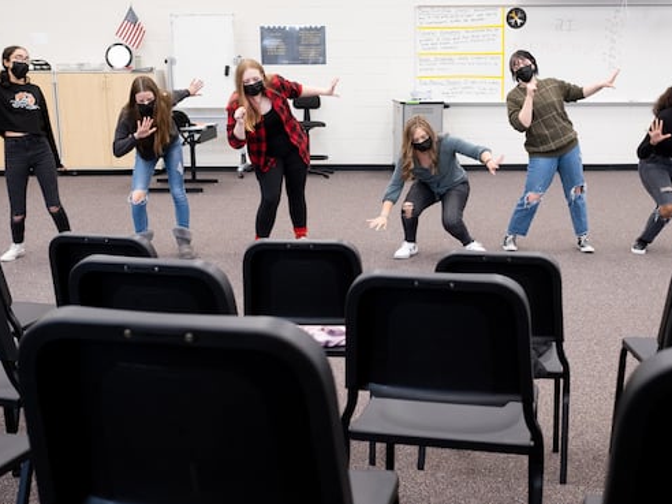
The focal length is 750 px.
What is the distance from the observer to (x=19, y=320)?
2823 millimetres

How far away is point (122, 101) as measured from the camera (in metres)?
9.77

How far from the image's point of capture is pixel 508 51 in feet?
31.5

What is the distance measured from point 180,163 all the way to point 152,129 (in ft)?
1.35

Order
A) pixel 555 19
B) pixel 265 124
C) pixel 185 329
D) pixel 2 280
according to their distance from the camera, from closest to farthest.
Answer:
pixel 185 329 < pixel 2 280 < pixel 265 124 < pixel 555 19

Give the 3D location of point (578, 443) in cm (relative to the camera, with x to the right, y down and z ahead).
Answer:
(87, 68, 266)

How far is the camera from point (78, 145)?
9985 millimetres

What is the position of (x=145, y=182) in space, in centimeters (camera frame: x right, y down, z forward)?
(-139, -51, 552)

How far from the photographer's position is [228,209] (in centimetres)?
765

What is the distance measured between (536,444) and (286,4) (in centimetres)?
888

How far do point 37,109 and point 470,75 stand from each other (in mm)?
5908

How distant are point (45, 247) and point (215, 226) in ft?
4.82

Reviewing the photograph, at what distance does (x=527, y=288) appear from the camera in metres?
2.26

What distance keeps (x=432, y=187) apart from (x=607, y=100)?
5352 mm

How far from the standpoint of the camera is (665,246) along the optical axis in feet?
19.1

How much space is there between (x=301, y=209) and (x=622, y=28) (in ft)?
20.7

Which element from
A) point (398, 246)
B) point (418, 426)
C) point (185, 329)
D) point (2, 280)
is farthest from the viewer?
point (398, 246)

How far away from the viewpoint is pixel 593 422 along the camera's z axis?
2825mm

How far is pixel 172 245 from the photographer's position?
618 cm

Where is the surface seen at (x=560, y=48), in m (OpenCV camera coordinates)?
(2.88, -2.61, 9.55)

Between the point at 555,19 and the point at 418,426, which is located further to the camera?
the point at 555,19

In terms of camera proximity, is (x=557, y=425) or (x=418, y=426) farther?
(x=557, y=425)
